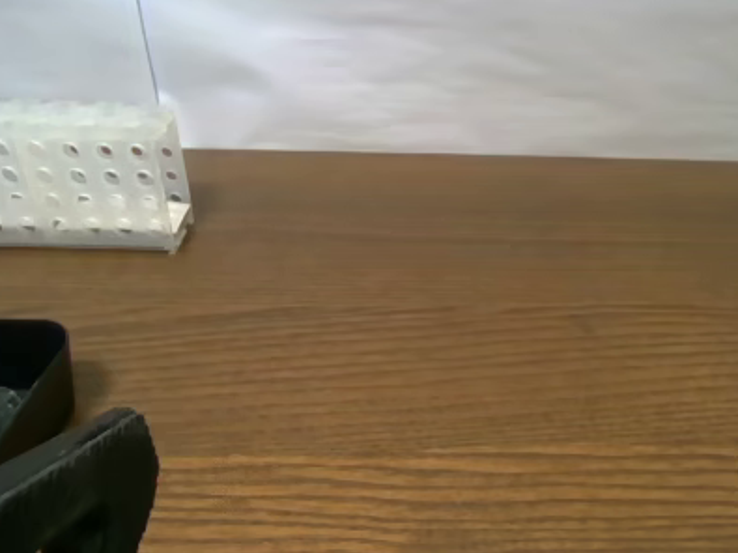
Of the surface at [354, 139] and the surface at [462, 490], which is a longer way from the camera?
The surface at [354, 139]
At what distance from the camera does the rack located at [34, 178] appear? No need to be exact.
45cm
Is it more than 140cm from the camera to the surface at [628, 178]? (Y/N)
N
I need to know which is nearer the camera, the surface at [643, 127] or the surface at [662, 217].
The surface at [662, 217]
From where this photo was taken, how far away is the surface at [385, 512]? No need to be exact.
28cm
